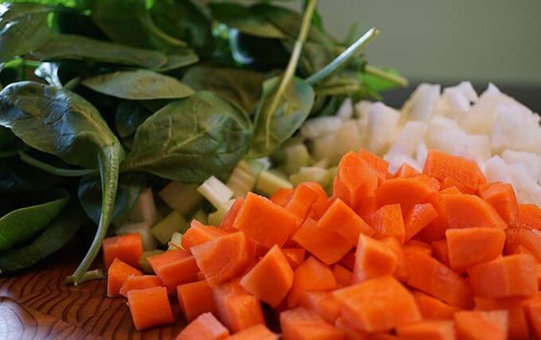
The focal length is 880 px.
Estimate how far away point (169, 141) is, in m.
0.226
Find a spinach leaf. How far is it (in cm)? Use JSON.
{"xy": [97, 52], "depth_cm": 23.9}
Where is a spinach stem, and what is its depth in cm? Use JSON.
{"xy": [54, 168], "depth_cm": 21.9}
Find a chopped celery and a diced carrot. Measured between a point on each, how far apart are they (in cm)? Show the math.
Chopped celery: pixel (180, 197), depth ≈ 23.6 cm
Diced carrot: pixel (377, 305), depth ≈ 17.2 cm
Offset across the image ≈ 4.9 cm
Depth offset = 23.6 - 17.2 = 6.4 cm
Total distance = √(offset across the image² + depth offset²) = √(4.9² + 6.4²) = 8.1 cm
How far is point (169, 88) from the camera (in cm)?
23.3
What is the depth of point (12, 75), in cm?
24.2
